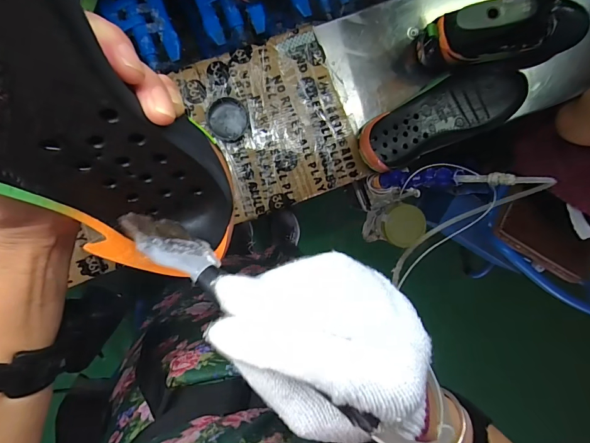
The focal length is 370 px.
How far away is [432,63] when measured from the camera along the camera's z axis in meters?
0.578

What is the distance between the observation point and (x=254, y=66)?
0.542 m

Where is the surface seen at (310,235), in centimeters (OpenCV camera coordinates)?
(5.5, 4.8, 128.5)

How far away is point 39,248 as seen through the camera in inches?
8.17

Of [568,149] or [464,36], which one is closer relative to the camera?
[464,36]

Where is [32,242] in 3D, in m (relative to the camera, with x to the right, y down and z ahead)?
(-0.146, 0.011, 0.202)

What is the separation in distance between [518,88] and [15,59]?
2.078ft

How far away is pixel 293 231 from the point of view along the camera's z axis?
126.9 cm

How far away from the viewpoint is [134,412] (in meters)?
0.330

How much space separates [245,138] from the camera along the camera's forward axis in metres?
0.549

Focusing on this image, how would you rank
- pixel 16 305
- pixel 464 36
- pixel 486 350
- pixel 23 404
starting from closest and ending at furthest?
pixel 16 305
pixel 23 404
pixel 464 36
pixel 486 350

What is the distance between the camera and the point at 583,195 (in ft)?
2.353

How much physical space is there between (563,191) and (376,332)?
791 millimetres

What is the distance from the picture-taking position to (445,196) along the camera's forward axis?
1132mm

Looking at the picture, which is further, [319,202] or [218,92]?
[319,202]

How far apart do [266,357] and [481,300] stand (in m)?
1.505

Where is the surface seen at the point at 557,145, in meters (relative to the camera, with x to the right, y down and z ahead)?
(0.532, -0.154, 0.745)

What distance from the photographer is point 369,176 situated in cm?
57.9

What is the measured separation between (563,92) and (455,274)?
3.387ft

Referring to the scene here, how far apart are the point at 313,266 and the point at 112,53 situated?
0.418 ft

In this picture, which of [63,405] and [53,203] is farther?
[63,405]

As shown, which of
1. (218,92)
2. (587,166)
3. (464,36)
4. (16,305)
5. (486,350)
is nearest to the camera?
(16,305)

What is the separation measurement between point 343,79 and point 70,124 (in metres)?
0.475
